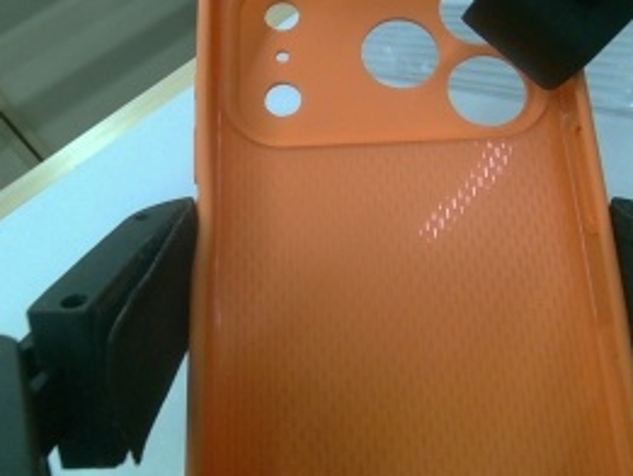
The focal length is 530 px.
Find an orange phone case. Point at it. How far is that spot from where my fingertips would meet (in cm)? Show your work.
Where the fingertips would meet: pixel (395, 231), depth ≈ 11.4 cm
Orange phone case: pixel (411, 350), depth ≈ 8.8 cm
Forward = object depth - fingertip depth = 8.8 - 11.4 = -2.6 cm
Right of the fingertips ≈ 0.1 cm
Down from the fingertips ≈ 1.8 cm
Distance = √(forward² + right² + down²) = √((-2.6)² + 0.1² + 1.8²) = 3.2 cm
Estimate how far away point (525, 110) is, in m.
0.10
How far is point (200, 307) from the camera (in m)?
0.09
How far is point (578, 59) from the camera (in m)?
0.09
